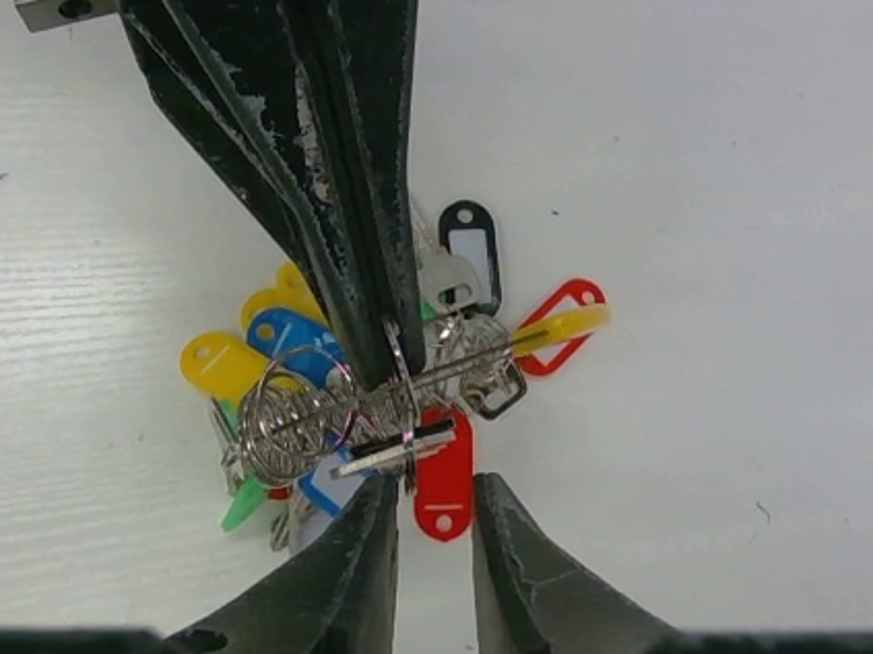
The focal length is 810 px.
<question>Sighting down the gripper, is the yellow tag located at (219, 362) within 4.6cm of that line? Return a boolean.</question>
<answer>false</answer>
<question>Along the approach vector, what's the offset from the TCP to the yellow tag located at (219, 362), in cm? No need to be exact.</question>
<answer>10cm</answer>
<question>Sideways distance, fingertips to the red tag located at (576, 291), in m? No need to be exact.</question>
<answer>0.05m right</answer>
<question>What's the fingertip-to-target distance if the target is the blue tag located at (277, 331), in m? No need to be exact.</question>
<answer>0.14m</answer>
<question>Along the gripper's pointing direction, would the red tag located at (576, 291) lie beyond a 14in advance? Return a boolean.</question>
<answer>false</answer>
